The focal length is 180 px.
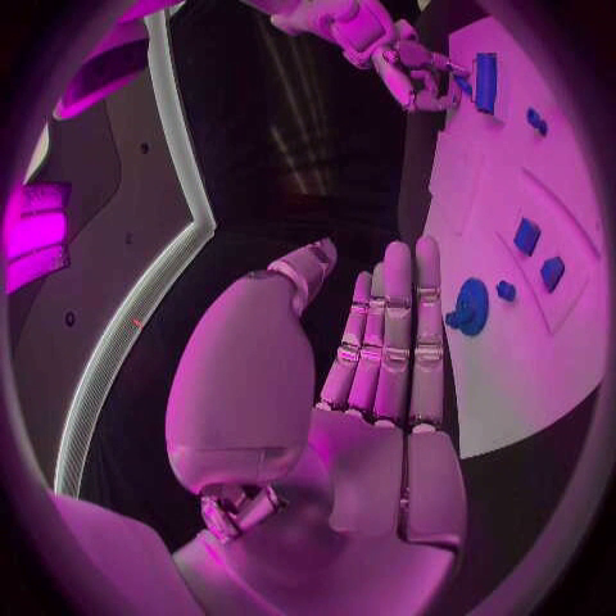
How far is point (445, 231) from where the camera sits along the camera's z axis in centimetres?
24.5

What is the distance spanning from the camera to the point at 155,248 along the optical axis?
3.818ft

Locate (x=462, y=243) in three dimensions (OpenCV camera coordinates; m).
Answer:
(0.226, -0.077, 0.191)

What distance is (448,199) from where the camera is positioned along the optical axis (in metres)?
0.211

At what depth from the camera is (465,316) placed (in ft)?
0.541

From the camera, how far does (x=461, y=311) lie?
0.173 meters

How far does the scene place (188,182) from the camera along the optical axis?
4.758 feet

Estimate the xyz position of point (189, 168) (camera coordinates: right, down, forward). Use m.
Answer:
(-1.364, -1.259, 1.440)

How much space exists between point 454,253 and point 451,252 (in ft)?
0.048

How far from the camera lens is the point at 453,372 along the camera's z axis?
0.662 feet

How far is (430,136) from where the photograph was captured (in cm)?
26.0

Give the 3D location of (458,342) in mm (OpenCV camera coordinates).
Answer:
(217, 40, 197)

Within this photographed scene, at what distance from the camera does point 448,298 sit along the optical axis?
241 mm
